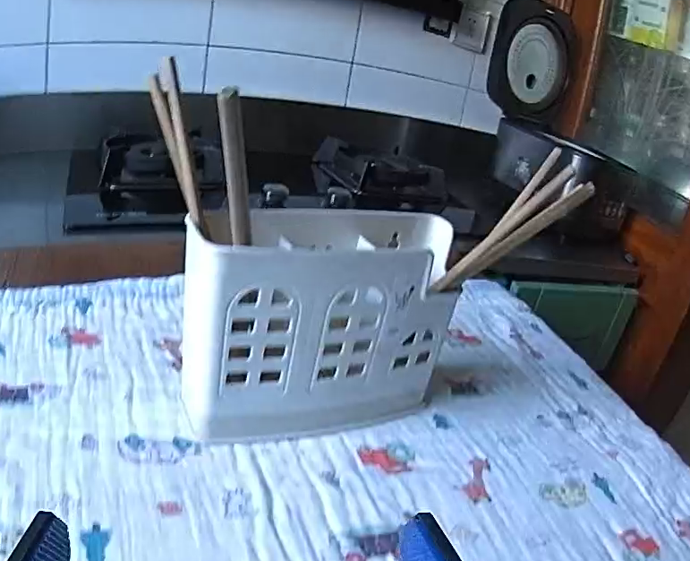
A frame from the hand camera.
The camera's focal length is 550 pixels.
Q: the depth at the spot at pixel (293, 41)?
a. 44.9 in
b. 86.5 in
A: a
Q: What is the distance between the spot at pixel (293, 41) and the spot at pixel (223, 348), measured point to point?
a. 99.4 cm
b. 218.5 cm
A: a
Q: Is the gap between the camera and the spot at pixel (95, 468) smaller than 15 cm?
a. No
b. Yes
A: a
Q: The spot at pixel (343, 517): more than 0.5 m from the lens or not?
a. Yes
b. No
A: b
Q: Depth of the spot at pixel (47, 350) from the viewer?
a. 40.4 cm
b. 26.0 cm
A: a
